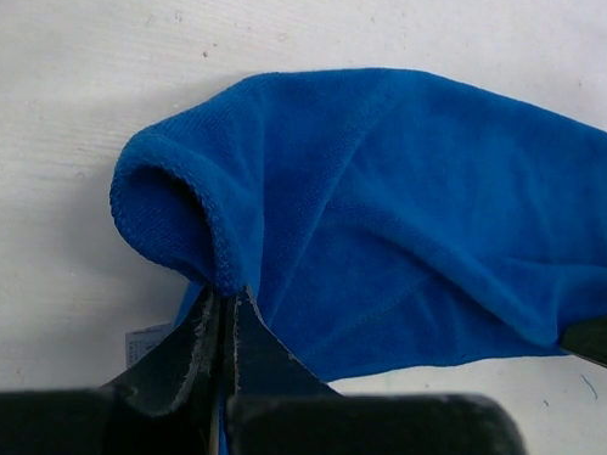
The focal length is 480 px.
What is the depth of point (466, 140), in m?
0.258
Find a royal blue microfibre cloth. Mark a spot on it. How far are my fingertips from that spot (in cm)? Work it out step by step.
Where the fingertips would meet: at (229, 290), depth ≈ 14.8 cm
Royal blue microfibre cloth: at (411, 219), depth ≈ 22.7 cm
Ahead = object depth − fingertip depth = 22.7 − 14.8 = 7.9 cm
Right of the fingertips ≈ 8.3 cm
Down from the fingertips ≈ -2.1 cm
Straight-line distance = √(ahead² + right² + down²) = √(7.9² + 8.3² + (-2.1)²) = 11.6 cm
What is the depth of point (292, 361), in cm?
8.7
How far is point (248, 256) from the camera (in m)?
0.151
